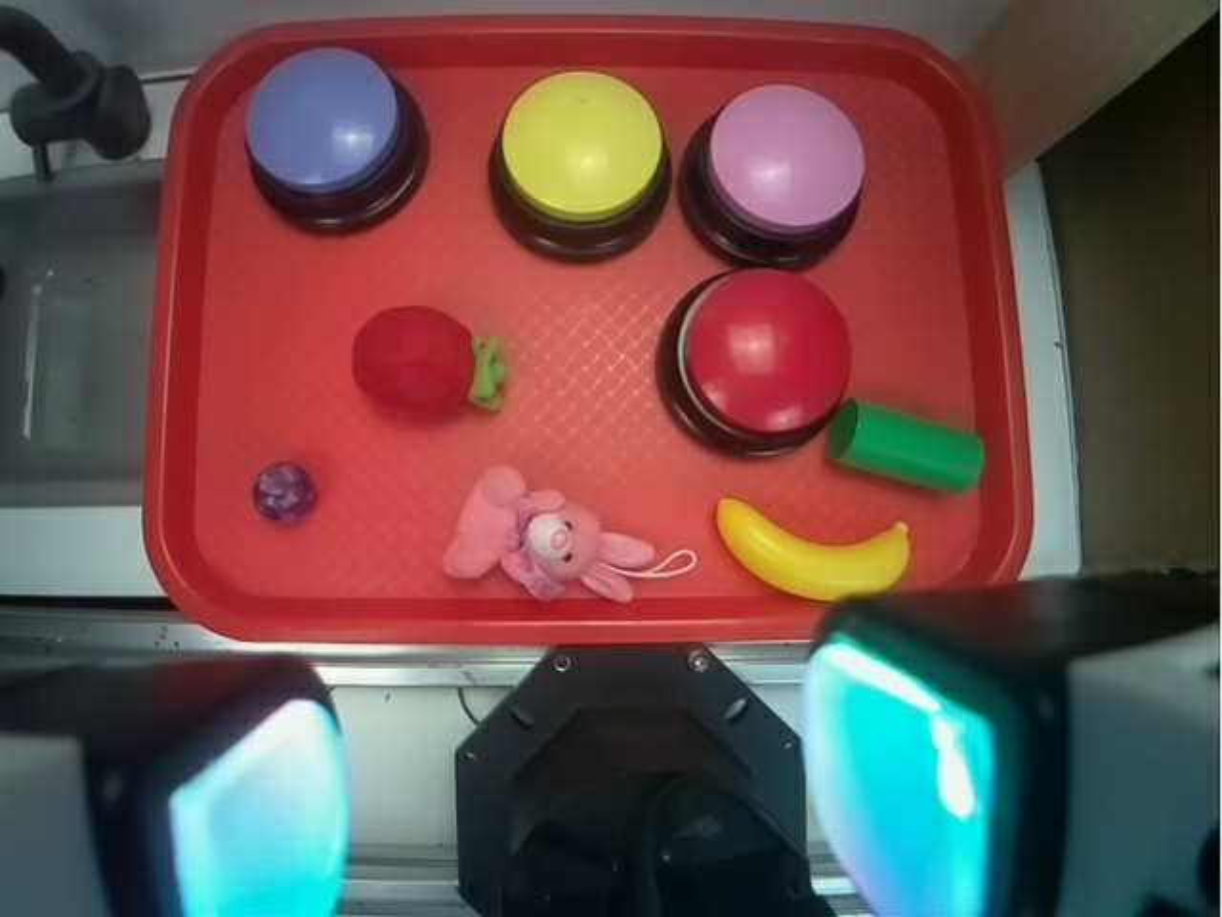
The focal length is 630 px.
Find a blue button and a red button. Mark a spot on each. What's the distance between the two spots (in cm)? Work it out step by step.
Blue button: at (325, 127), depth ≈ 26.6 cm
Red button: at (764, 352), depth ≈ 25.4 cm
Gap across the image ≈ 21.2 cm
Depth gap = 26.6 - 25.4 = 1.2 cm
Straight-line distance = √(gap across the image² + depth gap²) = √(21.2² + 1.2²) = 21.2 cm
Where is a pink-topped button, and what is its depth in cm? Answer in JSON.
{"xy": [785, 161], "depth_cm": 26.6}
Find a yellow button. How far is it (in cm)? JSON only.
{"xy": [581, 149], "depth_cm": 26.6}
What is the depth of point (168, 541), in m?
0.266
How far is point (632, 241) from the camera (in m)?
0.286
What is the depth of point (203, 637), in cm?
27.7
